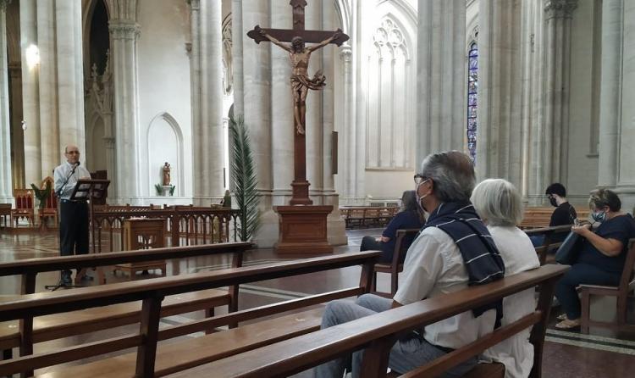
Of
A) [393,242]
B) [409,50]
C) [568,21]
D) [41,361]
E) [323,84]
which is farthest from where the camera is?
[409,50]

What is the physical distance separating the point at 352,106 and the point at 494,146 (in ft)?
46.2

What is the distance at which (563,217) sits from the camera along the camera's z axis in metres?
6.42

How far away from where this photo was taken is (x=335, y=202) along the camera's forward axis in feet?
39.0

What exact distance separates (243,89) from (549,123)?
12404 millimetres

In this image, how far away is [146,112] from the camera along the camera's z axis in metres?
24.5

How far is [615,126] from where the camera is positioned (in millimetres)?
7121

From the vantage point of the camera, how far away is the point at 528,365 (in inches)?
96.0

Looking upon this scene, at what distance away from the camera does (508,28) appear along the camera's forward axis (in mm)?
13828

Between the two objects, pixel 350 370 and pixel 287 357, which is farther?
pixel 350 370

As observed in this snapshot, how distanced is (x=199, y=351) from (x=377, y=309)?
93 cm

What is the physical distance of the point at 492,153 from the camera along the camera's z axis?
14.1 meters

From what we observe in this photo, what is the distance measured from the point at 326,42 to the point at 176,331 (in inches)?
274

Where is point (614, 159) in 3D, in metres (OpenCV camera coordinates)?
(4.42, -0.44, 7.12)

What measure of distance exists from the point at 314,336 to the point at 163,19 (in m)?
26.4

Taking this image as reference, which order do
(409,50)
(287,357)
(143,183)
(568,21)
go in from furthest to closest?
1. (409,50)
2. (143,183)
3. (568,21)
4. (287,357)

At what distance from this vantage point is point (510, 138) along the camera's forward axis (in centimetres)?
1429

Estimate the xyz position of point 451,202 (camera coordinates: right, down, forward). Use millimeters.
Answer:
(626, 61, 2232)

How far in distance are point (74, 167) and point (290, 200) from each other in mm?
4263

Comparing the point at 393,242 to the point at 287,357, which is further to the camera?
the point at 393,242

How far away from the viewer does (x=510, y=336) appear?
2307 mm

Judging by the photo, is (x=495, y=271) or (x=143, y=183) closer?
(x=495, y=271)

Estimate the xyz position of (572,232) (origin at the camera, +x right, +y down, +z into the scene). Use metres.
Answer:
(2.39, 0.41, 4.48)
